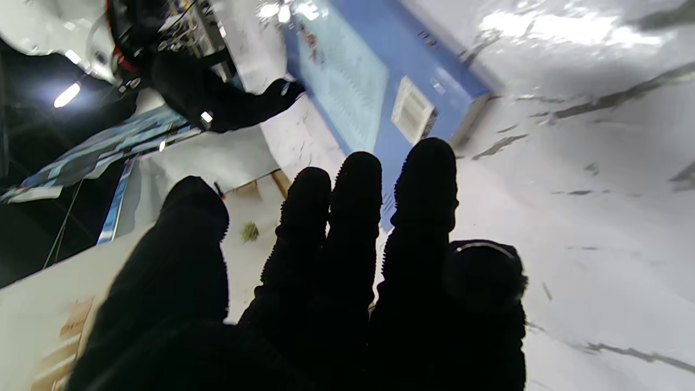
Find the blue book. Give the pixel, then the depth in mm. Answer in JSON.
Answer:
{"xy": [380, 81], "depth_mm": 172}

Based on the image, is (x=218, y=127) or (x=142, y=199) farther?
(x=142, y=199)

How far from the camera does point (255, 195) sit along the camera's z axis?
1.161 meters

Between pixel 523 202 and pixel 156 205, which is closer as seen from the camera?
pixel 523 202

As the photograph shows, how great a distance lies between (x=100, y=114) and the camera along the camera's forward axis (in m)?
4.351

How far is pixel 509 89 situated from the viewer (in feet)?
0.354

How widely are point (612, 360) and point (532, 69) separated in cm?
12.0

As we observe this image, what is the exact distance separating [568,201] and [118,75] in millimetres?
388

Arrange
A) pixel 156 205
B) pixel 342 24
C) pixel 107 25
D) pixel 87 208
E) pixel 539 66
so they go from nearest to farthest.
pixel 539 66 < pixel 342 24 < pixel 107 25 < pixel 156 205 < pixel 87 208

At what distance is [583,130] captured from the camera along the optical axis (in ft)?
0.299

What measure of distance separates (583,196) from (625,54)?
46mm

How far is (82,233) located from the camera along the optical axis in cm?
407.9

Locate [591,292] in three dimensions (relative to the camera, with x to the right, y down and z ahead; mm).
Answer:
(100, 34, 114)

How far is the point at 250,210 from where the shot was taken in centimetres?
109.9

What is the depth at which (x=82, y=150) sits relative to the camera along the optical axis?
1.739 m

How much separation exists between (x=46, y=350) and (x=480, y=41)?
1.215 metres

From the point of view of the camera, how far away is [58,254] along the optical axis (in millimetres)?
3669

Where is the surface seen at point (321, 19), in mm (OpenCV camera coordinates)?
(-10, -131, 209)
